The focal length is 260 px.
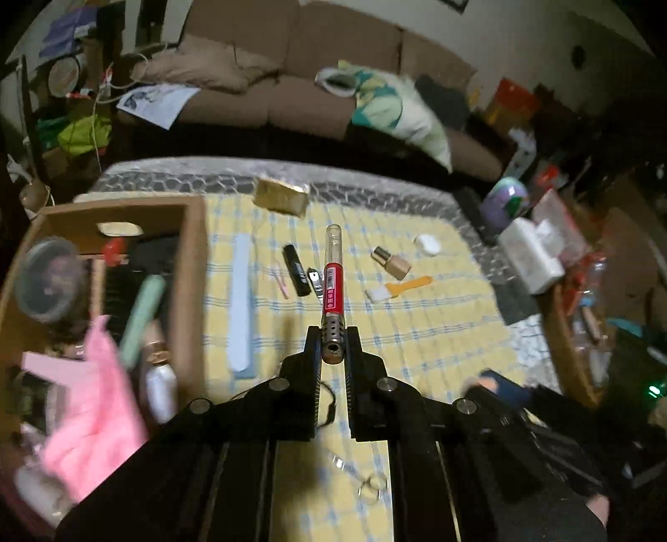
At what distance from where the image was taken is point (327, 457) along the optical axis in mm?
199

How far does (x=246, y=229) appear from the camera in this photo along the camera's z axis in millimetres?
335

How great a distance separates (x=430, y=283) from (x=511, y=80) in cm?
220.1

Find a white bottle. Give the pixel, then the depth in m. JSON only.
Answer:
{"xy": [160, 388], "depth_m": 0.154}

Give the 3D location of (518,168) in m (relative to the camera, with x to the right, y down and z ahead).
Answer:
(1.460, -0.804, 1.528)

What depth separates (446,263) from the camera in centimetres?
42.3

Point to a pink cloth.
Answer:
(89, 401)

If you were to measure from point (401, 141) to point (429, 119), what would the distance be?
0.147m

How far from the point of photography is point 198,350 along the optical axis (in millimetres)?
183

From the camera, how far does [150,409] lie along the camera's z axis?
0.137 m

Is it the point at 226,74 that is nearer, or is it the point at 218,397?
the point at 218,397

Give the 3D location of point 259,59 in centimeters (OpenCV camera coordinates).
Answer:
(-31.8, -91.6, 80.8)

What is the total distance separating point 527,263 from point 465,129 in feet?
4.262

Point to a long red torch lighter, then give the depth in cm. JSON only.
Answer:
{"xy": [334, 288], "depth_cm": 14.0}

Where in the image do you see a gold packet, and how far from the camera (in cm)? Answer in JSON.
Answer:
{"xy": [281, 196], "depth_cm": 34.8}

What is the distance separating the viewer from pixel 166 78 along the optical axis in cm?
58.3

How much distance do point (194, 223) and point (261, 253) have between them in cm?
12.3

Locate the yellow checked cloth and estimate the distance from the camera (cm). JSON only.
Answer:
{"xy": [418, 317], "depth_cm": 33.4}

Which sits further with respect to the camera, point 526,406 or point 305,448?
point 305,448

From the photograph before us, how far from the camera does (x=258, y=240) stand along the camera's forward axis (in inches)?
13.07

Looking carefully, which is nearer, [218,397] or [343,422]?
[218,397]

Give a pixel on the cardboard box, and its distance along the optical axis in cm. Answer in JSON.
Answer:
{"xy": [189, 267], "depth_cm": 17.9}

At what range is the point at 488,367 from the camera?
1.030ft
